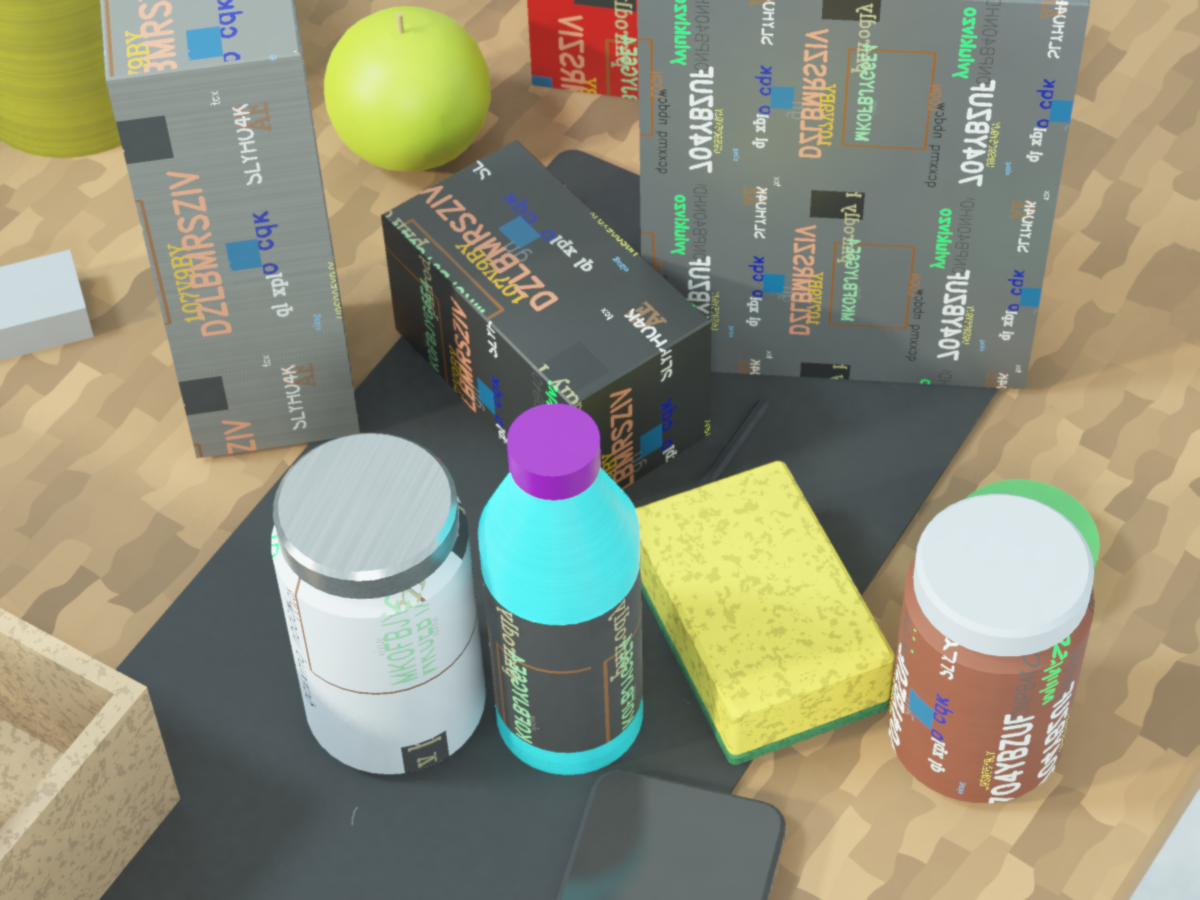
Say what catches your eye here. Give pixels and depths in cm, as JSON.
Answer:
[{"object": "jar", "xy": [990, 647], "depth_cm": 84.7}, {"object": "bottle", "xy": [562, 597], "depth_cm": 84.7}]

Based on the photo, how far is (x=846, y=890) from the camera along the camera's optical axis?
90.7cm

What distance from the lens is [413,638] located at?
2.846ft

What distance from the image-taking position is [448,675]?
898mm

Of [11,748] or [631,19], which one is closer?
[11,748]

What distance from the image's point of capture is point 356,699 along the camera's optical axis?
0.893 meters

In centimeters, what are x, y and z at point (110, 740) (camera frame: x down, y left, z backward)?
(9.9, 16.6, -86.7)

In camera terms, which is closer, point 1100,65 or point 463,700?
point 463,700

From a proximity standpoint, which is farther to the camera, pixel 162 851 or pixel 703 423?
pixel 703 423

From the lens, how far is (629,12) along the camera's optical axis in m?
1.115

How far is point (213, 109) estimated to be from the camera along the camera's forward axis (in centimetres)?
88.4

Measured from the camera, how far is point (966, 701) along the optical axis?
87.2 centimetres

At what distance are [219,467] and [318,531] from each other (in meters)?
0.192

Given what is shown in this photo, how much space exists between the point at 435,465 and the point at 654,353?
0.133m

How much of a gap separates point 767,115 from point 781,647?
0.637 feet

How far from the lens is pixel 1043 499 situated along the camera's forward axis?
38.90 inches

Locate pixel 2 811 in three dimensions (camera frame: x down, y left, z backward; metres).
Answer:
(0.131, 0.217, -0.928)

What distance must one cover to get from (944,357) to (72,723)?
373 millimetres
